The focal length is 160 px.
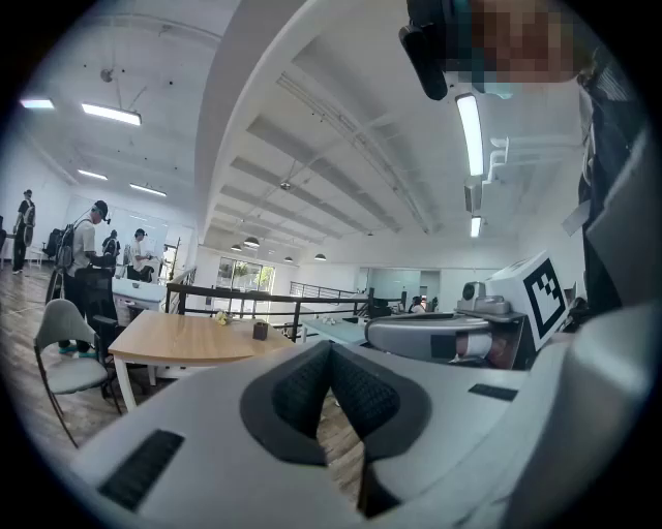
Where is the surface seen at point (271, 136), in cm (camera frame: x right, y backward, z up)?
(-96.4, -214.8, 208.9)

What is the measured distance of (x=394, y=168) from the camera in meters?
2.324

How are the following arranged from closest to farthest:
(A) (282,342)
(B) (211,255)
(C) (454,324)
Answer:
(C) (454,324) < (A) (282,342) < (B) (211,255)

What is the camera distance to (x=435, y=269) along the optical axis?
438.3cm

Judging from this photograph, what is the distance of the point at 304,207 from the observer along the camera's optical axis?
16.461 ft

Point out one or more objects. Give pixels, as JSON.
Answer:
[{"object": "black railing", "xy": [248, 301]}]

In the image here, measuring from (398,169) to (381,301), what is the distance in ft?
7.600

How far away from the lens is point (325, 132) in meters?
2.112

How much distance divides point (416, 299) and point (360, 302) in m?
1.602

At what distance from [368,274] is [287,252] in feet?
12.865

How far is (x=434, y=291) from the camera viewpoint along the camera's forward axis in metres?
4.456

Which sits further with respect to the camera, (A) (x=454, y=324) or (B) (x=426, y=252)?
(B) (x=426, y=252)

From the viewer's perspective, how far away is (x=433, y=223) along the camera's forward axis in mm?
4245

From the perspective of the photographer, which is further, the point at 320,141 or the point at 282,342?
the point at 320,141

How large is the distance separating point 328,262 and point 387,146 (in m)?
5.333

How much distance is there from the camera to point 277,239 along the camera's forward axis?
7.212 meters

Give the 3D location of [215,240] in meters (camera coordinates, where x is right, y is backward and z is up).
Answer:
(-5.177, -6.226, 0.907)

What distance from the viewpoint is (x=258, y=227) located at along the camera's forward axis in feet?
21.953
